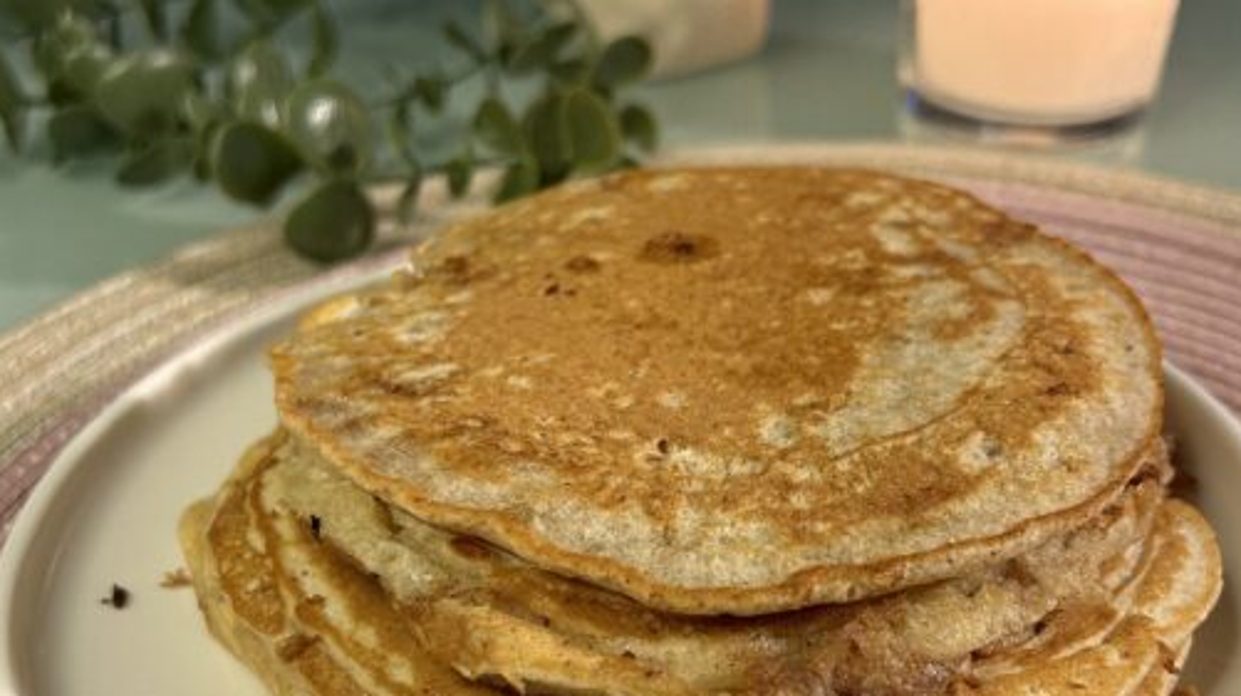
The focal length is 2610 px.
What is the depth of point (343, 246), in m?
0.51
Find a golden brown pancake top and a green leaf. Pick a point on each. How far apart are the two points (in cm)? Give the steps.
Golden brown pancake top: at (734, 385), depth ≈ 37.0 cm
Green leaf: at (8, 97), depth ≈ 56.4 cm
Offset in the image plane ≈ 16.7 cm
Depth offset = 56.4 - 37.0 = 19.4 cm
Straight-line distance = √(offset in the image plane² + depth offset²) = √(16.7² + 19.4²) = 25.6 cm
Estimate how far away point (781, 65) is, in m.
0.67
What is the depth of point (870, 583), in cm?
33.2
